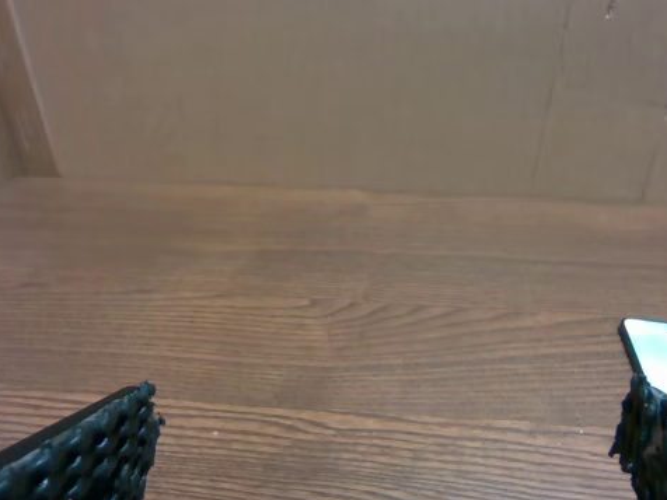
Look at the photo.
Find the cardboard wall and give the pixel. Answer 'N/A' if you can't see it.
x=373, y=83

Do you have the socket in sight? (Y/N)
N.

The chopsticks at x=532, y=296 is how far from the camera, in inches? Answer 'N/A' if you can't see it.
N/A

